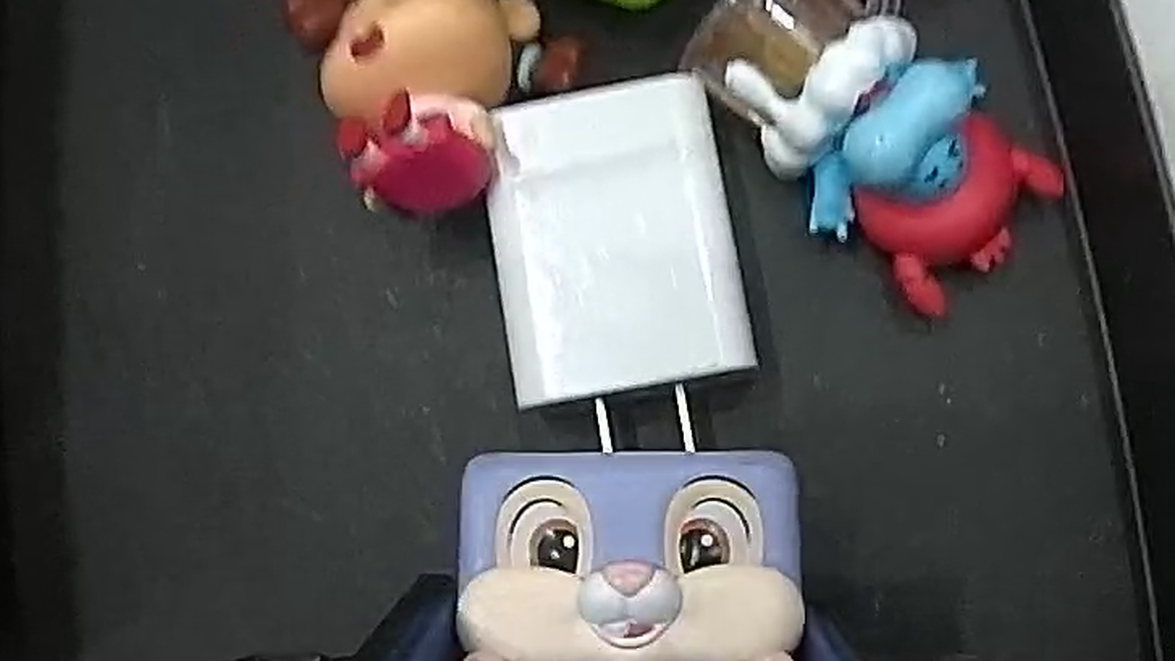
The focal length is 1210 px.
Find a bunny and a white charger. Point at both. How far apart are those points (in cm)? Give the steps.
Bunny: pixel (624, 613), depth ~ 12.2 cm
White charger: pixel (616, 239), depth ~ 17.1 cm
Offset across the image ~ 4.2 cm
Depth offset = 17.1 - 12.2 = 4.9 cm
Straight-line distance = sqrt(offset across the image**2 + depth offset**2) = sqrt(4.2**2 + 4.9**2) = 6.5 cm
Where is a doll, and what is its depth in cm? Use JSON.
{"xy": [422, 78], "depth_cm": 17.0}
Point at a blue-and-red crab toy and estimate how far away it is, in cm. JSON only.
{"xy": [923, 175], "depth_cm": 16.8}
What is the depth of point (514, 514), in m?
0.128
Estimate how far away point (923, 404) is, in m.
0.178
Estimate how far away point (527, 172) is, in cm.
17.2
